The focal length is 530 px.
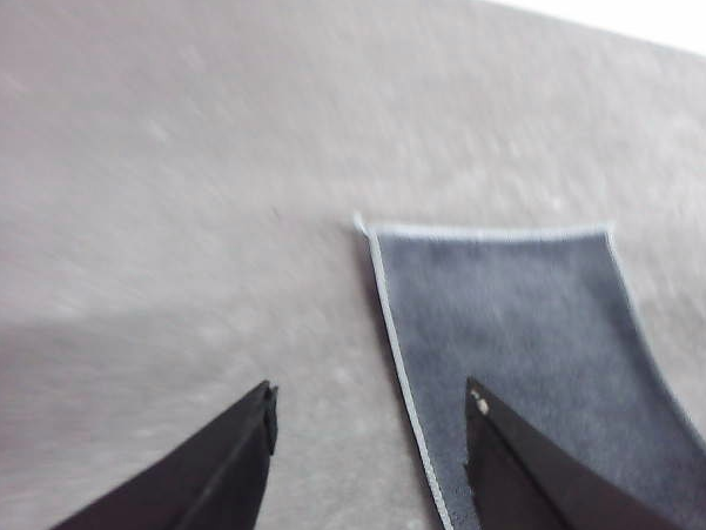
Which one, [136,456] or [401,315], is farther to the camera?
[401,315]

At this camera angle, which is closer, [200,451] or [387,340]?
[200,451]

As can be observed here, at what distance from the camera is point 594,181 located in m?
0.52

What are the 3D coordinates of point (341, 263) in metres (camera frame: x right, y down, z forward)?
(-0.008, -0.001, 0.348)

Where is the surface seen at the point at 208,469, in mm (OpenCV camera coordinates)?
(-23, 33, 86)

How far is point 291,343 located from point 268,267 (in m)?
0.05

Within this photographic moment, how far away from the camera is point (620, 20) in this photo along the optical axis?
0.73 metres

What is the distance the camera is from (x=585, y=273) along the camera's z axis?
0.44 metres

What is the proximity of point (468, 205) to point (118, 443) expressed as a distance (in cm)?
29.9

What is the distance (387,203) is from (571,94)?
32.8cm

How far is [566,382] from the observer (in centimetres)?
37.7

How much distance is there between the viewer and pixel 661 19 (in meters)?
0.76

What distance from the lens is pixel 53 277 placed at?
271 mm

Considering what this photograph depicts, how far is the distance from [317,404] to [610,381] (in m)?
0.23

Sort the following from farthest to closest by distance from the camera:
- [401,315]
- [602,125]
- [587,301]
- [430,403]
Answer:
[602,125] > [587,301] > [401,315] > [430,403]

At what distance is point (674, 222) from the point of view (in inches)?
21.59

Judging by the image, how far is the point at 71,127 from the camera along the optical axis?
0.32 metres
